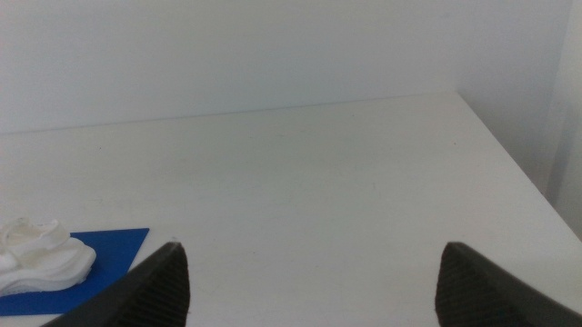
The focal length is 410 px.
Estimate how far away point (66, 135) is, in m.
0.648
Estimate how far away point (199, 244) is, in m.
0.385
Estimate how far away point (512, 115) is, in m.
0.654
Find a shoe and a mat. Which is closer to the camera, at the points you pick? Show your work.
Shoe: pixel (41, 254), depth ≈ 35.0 cm
Mat: pixel (108, 247), depth ≈ 39.5 cm
Comparison: 35.0 < 39.5
Answer: shoe
